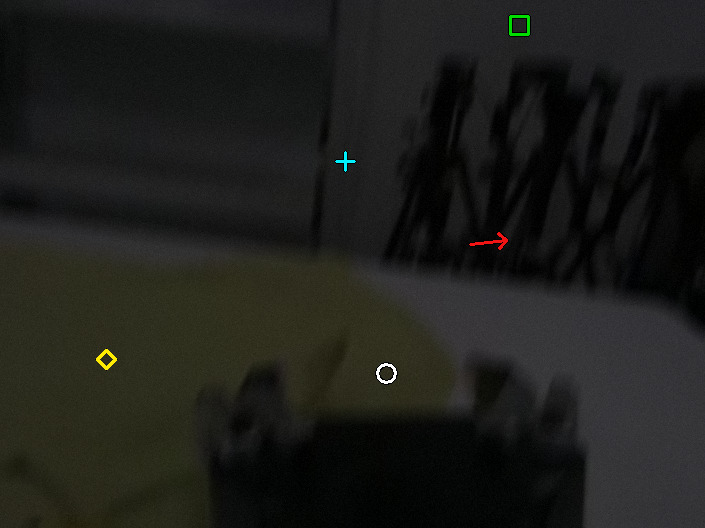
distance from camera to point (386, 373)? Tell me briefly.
Point (386, 373) has a depth from the camera of 1.1 ft.
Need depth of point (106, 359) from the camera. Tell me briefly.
Point (106, 359) sits 1.1 ft from the camera.
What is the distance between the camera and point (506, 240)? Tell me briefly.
Seen from the camera, point (506, 240) lies at a depth of 3.8 ft.
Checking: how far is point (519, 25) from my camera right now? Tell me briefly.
Point (519, 25) sits 4.4 ft from the camera.
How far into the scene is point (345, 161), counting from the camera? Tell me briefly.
Measured from the camera, point (345, 161) is 4.6 ft away.
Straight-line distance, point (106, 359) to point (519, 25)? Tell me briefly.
As the crow flies, point (106, 359) to point (519, 25) is 4.7 ft.
